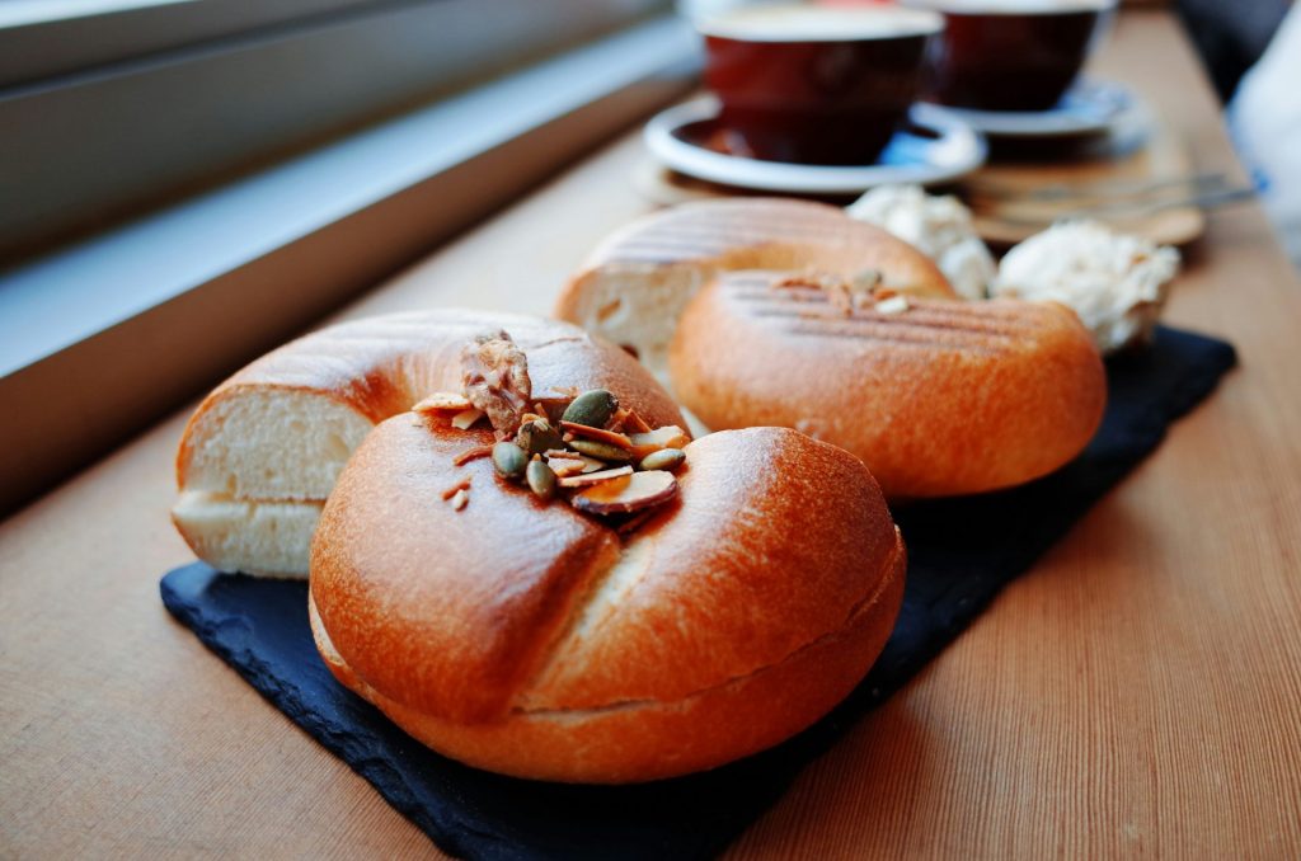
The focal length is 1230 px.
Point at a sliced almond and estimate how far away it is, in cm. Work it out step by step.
Position in the image: (628, 493)
Edge pixels: (571, 503), (676, 483)
Size in pixels = sqrt((676 - 571)^2 + (503 - 483)^2) = 107 px
Actual size: about 2.0 cm
Distance from the camera = focal length * actual size / size in pixels = 1230 * 2.0 / 107 = 23.0 cm
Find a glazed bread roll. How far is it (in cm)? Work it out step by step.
Position in the image: (601, 601)
Edge pixels: (310, 611), (898, 601)
Size in pixels = sqrt((898 - 310)^2 + (611 - 601)^2) = 588 px
Actual size: about 10.2 cm
Distance from the camera = focal length * actual size / size in pixels = 1230 * 10.2 / 588 = 21.3 cm
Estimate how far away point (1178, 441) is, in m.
0.333
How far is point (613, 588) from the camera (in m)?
0.213
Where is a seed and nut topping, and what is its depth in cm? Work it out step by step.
Position in the image: (560, 446)
Edge pixels: (431, 394), (675, 490)
Size in pixels = sqrt((675 - 431)^2 + (490 - 394)^2) = 262 px
Actual size: about 5.0 cm
Distance from the camera = focal length * actual size / size in pixels = 1230 * 5.0 / 262 = 23.5 cm
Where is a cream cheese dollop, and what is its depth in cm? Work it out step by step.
Position in the image: (1093, 278)
Edge pixels: (1004, 257), (1164, 295)
Size in pixels = sqrt((1164 - 1004)^2 + (295 - 257)^2) = 164 px
Actual size: about 4.8 cm
Distance from the camera = focal length * actual size / size in pixels = 1230 * 4.8 / 164 = 36.0 cm
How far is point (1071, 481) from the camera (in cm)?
31.1
